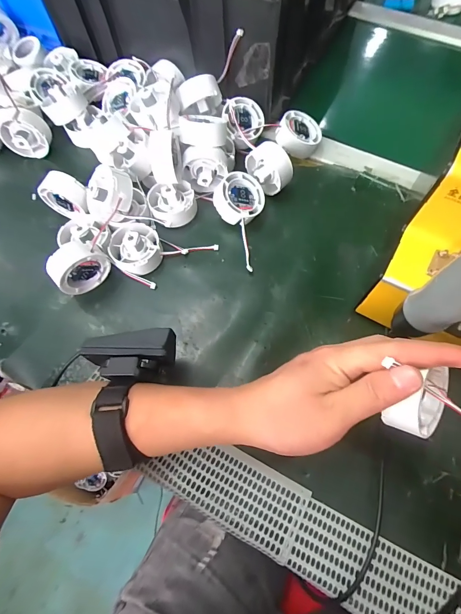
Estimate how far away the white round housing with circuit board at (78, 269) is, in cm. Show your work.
Opposite edges: (59, 289), (104, 254)
True size ≈ 5.9 cm
Size in the image = √((104 - 59)² + (289 - 254)²) = 57 px
Focal length ≈ 320 px
Depth = focal length × true size / size in the image = 320 × 5.9 / 57 = 33.1 cm
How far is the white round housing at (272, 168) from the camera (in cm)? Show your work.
Opposite edges: (254, 147), (285, 186)
True size ≈ 5.8 cm
Size in the image = √((285 - 254)² + (186 - 147)²) = 50 px
Depth = focal length × true size / size in the image = 320 × 5.8 / 50 = 37.1 cm
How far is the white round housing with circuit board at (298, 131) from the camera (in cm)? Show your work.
Opposite edges: (278, 124), (318, 145)
True size ≈ 5.8 cm
Size in the image = √((318 - 278)² + (145 - 124)²) = 45 px
Depth = focal length × true size / size in the image = 320 × 5.8 / 45 = 41.2 cm
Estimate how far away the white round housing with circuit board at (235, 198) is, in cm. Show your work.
Opposite edges: (235, 171), (235, 225)
True size ≈ 6.2 cm
Size in the image = 225 - 171 = 54 px
Depth = focal length × true size / size in the image = 320 × 6.2 / 54 = 36.7 cm
